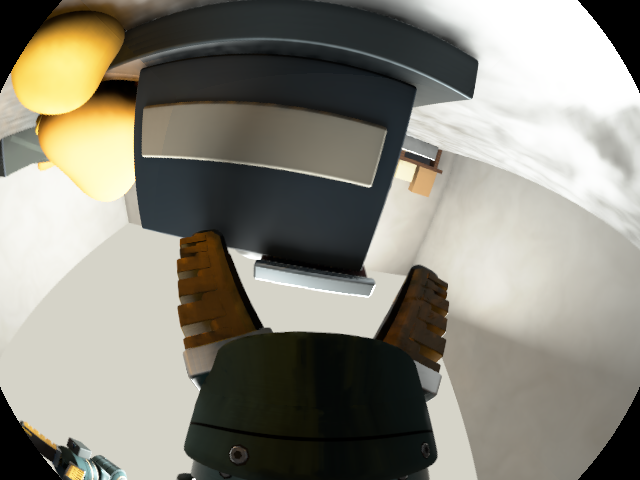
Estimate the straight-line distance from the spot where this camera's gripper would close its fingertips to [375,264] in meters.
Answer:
2.693

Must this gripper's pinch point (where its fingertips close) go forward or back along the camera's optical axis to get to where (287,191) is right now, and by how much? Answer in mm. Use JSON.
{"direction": "back", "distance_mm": 18}

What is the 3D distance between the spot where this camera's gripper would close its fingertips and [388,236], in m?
2.515

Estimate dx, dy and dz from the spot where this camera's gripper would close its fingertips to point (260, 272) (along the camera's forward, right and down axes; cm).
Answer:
(-0.4, -3.1, -0.1)

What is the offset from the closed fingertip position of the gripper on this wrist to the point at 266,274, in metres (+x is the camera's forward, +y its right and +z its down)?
(-0.003, -0.028, 0.000)

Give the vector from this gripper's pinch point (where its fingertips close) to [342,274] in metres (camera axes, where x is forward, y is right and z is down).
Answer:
(0.001, 0.015, 0.001)

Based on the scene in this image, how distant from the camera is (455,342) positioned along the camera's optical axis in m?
1.518

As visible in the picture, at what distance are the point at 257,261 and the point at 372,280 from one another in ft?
0.215

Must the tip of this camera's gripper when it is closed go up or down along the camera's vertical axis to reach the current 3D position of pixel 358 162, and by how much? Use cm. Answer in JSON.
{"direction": "up", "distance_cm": 5.3}

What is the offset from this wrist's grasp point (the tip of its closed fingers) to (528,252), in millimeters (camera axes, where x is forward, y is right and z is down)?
(851, 1455, 69)

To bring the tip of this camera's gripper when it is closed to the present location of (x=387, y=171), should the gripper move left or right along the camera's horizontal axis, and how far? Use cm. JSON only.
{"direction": "right", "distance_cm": 3.4}

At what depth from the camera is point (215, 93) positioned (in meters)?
0.074

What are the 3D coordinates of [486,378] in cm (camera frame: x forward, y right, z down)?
(101.5, 127.1, 105.8)

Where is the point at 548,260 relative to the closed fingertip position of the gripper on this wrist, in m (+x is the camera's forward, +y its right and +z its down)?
(0.665, 1.463, 0.113)

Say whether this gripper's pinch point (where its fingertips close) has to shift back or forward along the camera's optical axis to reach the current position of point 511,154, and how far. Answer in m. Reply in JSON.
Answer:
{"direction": "forward", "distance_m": 0.058}

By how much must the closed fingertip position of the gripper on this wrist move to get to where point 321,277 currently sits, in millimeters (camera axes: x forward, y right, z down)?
(-3, 3, 2)

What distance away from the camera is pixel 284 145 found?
86 mm

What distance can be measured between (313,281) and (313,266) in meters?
0.015

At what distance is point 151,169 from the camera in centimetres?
9.0

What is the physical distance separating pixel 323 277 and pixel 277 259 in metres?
0.032
